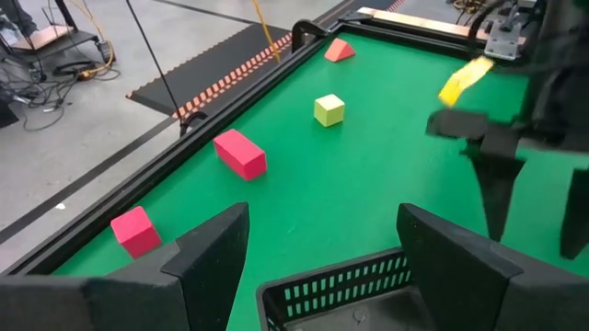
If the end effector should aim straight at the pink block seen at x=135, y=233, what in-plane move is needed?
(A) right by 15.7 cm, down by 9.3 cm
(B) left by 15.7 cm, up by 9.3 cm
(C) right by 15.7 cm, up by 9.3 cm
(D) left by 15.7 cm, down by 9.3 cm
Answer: (D)
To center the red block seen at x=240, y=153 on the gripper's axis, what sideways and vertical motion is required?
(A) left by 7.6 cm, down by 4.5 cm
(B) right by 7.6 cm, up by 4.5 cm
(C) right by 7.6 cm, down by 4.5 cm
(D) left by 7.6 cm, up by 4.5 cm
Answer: (A)
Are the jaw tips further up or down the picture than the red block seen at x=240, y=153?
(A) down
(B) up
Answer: (A)
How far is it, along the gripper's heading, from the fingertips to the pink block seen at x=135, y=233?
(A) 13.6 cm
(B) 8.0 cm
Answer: (A)
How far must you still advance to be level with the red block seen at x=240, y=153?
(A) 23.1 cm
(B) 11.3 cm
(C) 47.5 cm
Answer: (A)
